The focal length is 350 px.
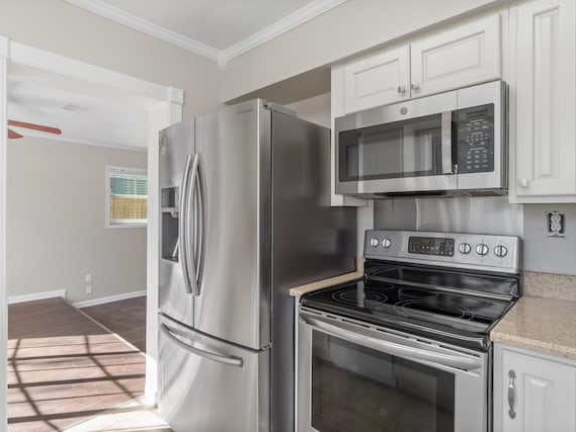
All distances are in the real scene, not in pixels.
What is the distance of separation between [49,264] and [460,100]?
5.62 m

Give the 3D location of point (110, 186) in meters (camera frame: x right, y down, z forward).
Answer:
(-2.80, -0.47, 5.72)

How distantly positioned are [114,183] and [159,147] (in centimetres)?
406

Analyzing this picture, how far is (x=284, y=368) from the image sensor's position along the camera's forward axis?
5.63ft

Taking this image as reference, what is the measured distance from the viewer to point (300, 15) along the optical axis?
2071 millimetres

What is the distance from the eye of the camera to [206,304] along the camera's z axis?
183 centimetres

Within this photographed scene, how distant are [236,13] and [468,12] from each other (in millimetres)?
1278

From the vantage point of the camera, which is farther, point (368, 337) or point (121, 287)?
point (121, 287)

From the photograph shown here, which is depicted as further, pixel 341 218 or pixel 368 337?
pixel 341 218

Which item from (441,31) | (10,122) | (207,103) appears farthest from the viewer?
(10,122)

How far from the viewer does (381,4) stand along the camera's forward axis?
1754 mm

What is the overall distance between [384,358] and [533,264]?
2.82 feet

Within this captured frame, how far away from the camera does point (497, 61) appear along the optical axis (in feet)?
4.62

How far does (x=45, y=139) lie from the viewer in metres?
5.07

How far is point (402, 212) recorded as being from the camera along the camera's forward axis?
2030 millimetres

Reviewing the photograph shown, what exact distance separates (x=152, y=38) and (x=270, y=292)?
1805 millimetres

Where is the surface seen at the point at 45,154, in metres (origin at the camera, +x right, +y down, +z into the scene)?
(-3.40, -0.86, 5.07)

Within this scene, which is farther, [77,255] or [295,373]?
[77,255]

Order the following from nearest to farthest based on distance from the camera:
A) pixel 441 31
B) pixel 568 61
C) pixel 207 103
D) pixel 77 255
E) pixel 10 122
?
pixel 568 61, pixel 441 31, pixel 207 103, pixel 10 122, pixel 77 255

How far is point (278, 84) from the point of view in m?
2.28

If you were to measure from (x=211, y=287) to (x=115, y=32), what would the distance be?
162 centimetres

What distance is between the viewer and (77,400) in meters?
2.50

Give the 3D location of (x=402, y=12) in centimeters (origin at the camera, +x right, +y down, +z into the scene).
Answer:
(54, -97, 167)
